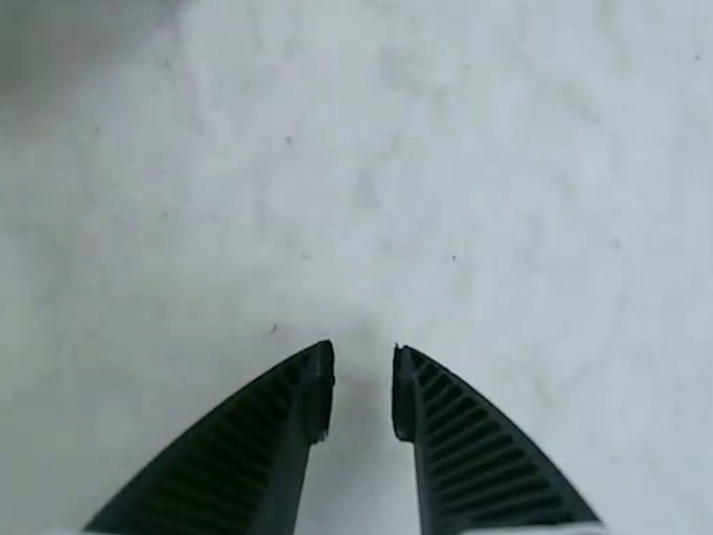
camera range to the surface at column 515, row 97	17.2 cm
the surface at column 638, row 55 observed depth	17.1 cm
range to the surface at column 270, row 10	17.4 cm
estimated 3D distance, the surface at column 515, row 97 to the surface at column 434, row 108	2.3 cm
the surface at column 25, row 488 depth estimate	17.1 cm
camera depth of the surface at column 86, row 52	17.6 cm
